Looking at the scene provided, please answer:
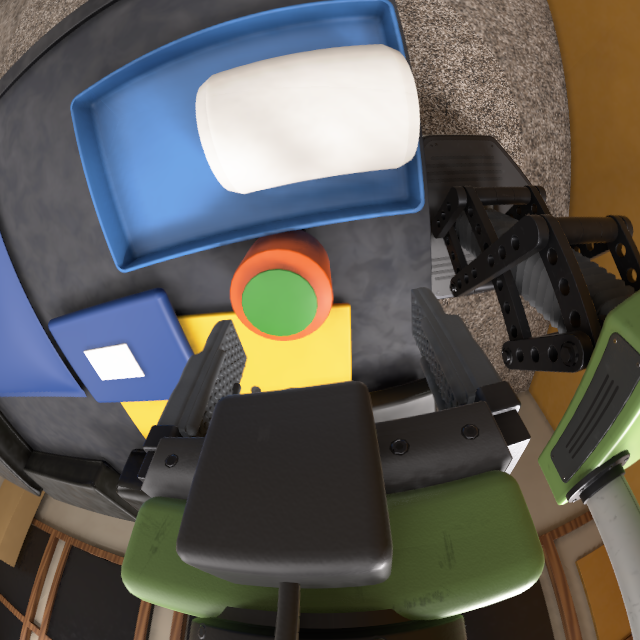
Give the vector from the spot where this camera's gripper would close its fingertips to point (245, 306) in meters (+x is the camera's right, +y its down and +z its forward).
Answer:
(-0.068, -0.015, 0.100)

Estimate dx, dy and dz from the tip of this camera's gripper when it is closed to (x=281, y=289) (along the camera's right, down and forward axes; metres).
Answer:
(-0.034, -0.029, 0.091)

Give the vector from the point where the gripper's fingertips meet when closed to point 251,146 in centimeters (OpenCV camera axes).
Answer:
(-4.7, -11.8, 1.2)

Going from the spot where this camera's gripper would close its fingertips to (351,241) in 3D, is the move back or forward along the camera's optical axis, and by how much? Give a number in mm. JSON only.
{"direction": "forward", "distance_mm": 164}

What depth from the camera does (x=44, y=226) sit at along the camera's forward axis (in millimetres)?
286

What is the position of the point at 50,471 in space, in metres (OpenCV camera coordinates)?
(-0.827, 0.465, 0.557)

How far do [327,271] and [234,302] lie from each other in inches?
3.58

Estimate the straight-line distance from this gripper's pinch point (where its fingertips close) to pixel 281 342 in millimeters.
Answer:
224

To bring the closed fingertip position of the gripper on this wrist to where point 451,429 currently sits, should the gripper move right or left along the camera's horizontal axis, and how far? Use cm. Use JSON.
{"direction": "right", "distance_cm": 3.0}

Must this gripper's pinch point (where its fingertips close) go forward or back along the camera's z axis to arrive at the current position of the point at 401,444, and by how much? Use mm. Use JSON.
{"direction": "back", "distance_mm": 95}

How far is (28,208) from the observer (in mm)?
267

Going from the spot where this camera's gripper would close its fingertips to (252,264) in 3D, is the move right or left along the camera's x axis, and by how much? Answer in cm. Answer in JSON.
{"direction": "left", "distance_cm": 6.0}

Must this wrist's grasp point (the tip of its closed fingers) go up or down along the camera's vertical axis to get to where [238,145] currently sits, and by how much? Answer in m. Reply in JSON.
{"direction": "up", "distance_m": 0.119}

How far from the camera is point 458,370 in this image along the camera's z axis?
0.304ft

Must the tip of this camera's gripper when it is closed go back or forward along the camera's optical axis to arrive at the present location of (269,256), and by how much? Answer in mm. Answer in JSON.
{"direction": "forward", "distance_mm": 87}

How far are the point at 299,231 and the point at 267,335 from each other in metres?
0.11

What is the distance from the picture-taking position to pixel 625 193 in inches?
23.39

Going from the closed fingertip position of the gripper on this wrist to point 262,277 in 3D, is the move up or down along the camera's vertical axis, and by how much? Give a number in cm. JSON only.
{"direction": "up", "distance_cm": 3.9}

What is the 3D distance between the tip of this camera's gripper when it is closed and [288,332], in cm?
12.0

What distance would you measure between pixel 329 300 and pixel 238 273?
0.09m
